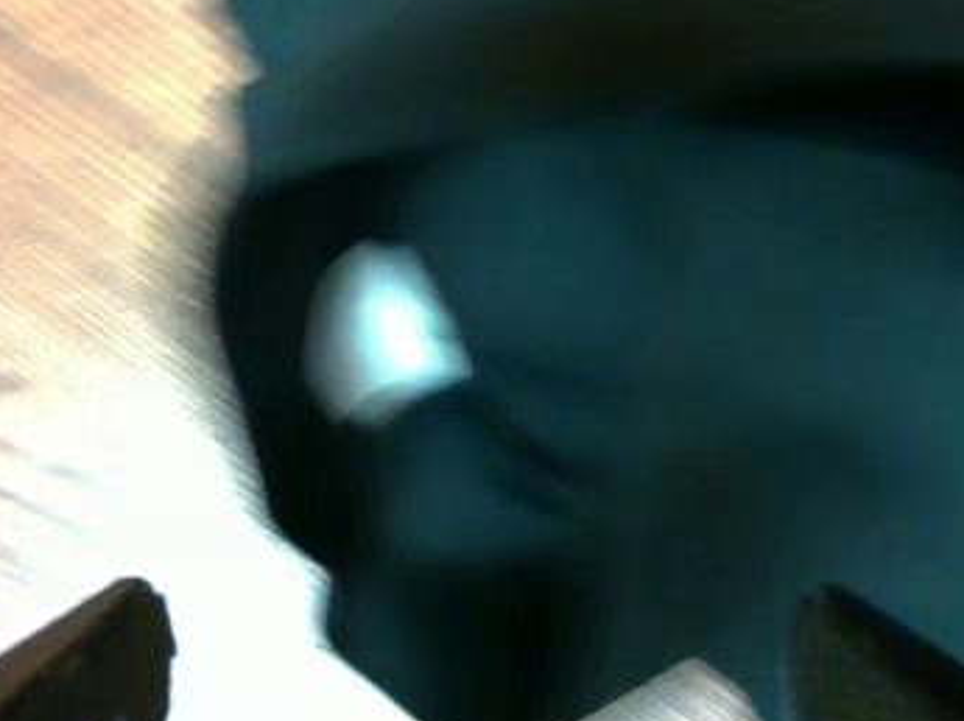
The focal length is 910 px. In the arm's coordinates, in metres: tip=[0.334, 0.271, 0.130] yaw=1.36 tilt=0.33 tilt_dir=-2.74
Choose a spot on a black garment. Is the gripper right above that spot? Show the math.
Black garment: at (808, 88)
Going straight down, the gripper lands at: (584, 352)
Error right in the picture: about 0.050 m
Error up in the picture: about 0.065 m
Picture right, in the arm's axes = (cos(yaw), sin(yaw)) = (cos(1.36), sin(1.36)) = (0.209, 0.978)
Picture up, in the arm's axes = (-sin(yaw), cos(yaw)) = (-0.978, 0.209)
Move = error right * picture right + error up * picture up = 0.050 * (0.209, 0.978) + 0.065 * (-0.978, 0.209) = (-0.053, 0.062) m
Target = tip + move = (0.334, 0.271) + (-0.053, 0.062) = (0.281, 0.333) m
Length of the move = sqrt((-0.053)^2 + 0.062^2) = 0.082 m
Lined up (within 0.02 m)? 0.082 >= 0.02, so no
